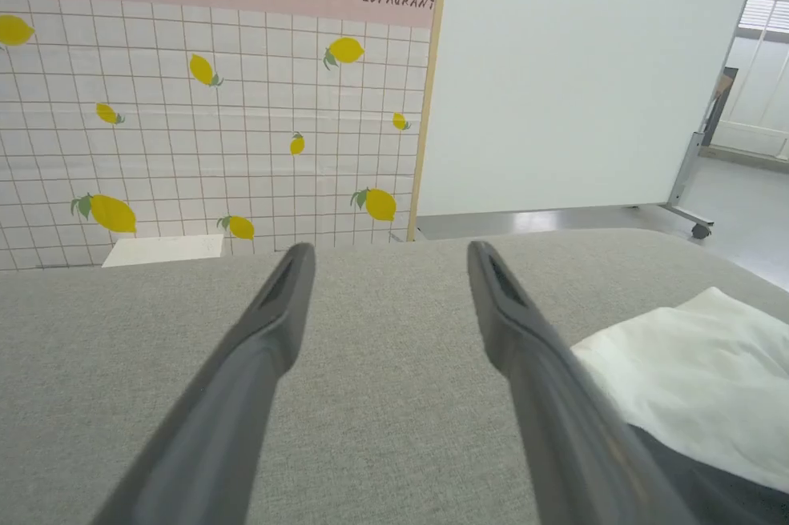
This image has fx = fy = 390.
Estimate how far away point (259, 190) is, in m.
0.907
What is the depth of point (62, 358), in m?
0.284
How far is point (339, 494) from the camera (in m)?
0.213
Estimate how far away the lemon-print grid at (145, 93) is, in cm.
79.5
